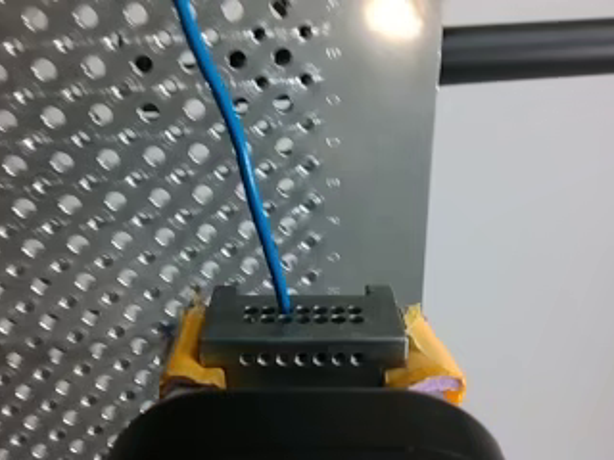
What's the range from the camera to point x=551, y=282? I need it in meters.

0.381

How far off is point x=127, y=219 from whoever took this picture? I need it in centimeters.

27.1

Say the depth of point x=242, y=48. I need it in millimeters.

252

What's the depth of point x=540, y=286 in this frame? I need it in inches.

15.0

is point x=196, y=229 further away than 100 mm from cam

Yes

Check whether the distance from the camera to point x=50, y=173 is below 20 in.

Yes

